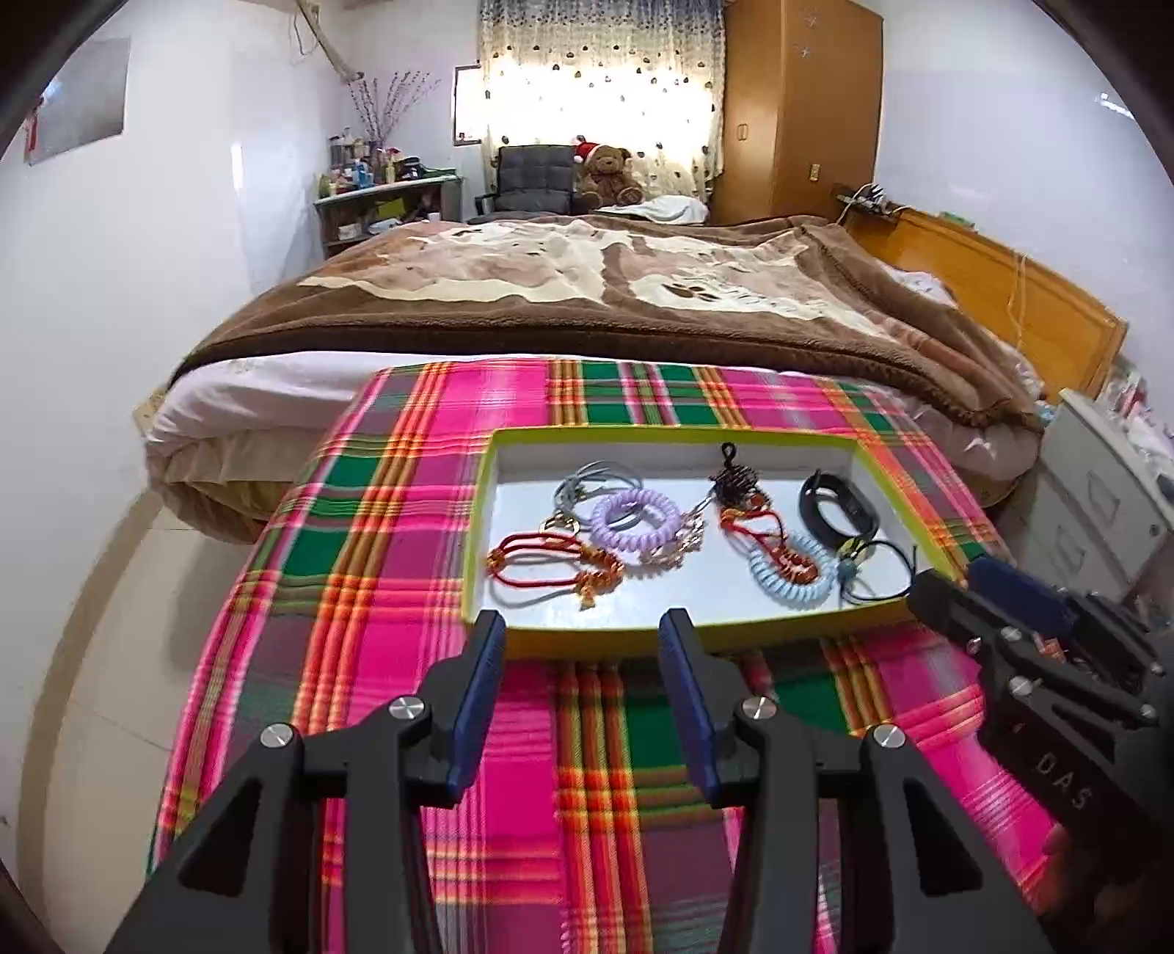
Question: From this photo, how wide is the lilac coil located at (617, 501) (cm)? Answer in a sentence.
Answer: From the image, the width of the lilac coil located at (617, 501) is estimated at 5.2 centimeters.

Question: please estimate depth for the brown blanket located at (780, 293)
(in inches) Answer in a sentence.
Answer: The brown blanket located at (780, 293) lies at roughly 39.1 inches from the camera.

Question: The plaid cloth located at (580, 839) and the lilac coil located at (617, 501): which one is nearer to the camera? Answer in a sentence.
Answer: In the comparison between the plaid cloth located at (580, 839) and the lilac coil located at (617, 501), the closer to the camera is the plaid cloth.

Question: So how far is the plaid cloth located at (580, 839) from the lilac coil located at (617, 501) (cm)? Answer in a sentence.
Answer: The real-world distance between the plaid cloth located at (580, 839) and the lilac coil located at (617, 501) is approximately 18.7 centimeters.

